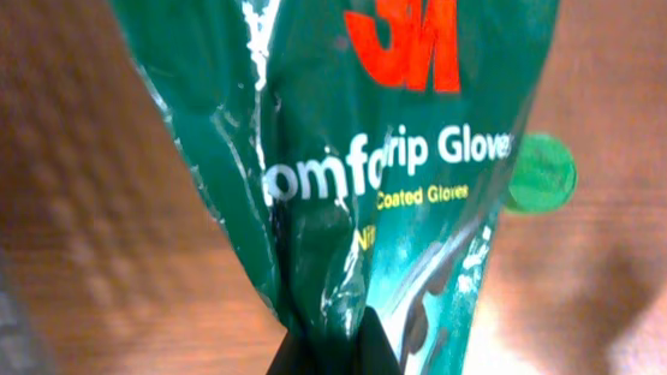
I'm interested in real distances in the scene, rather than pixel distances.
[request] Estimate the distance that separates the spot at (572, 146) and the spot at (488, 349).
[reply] 0.234 m.
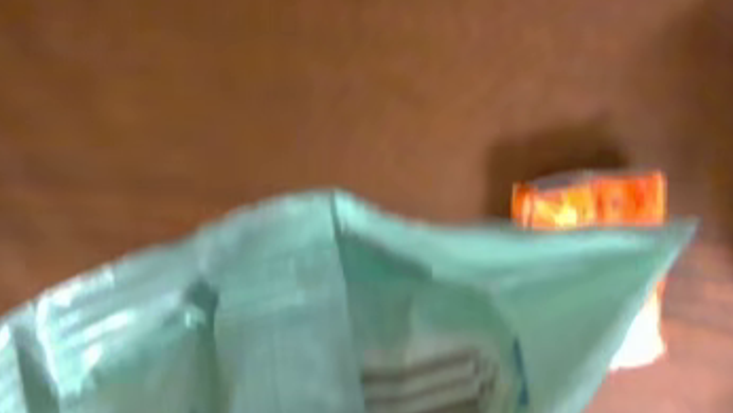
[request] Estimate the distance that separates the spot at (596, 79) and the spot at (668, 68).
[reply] 0.028 m.
